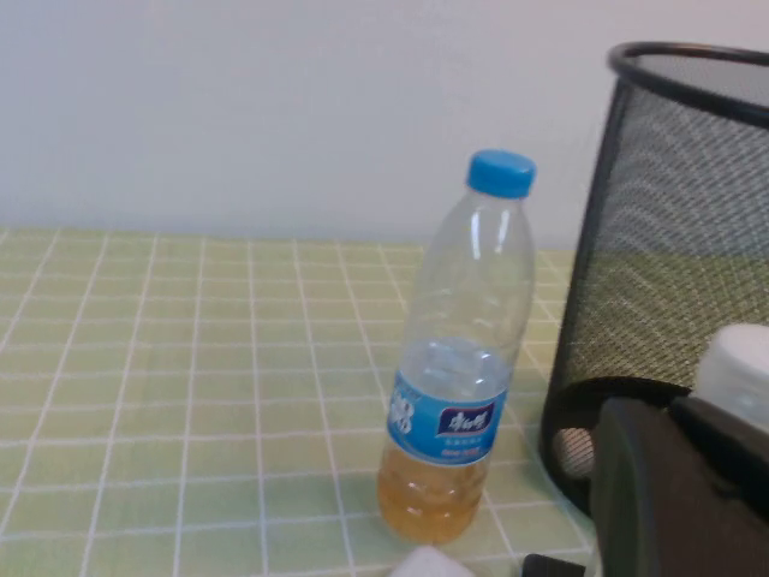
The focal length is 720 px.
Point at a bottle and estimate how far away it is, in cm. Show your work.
Position in the image: (471, 303)
Opposite edges: (406, 331), (514, 360)
Apparent size = √((514 - 406)² + (360 - 331)²) = 112 px
Physical size ≈ 5.8 cm
Distance from the camera = focal length × physical size / apparent size = 720 × 5.8 / 112 = 37.3 cm
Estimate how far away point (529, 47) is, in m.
0.719
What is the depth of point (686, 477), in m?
0.085
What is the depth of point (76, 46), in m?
0.651
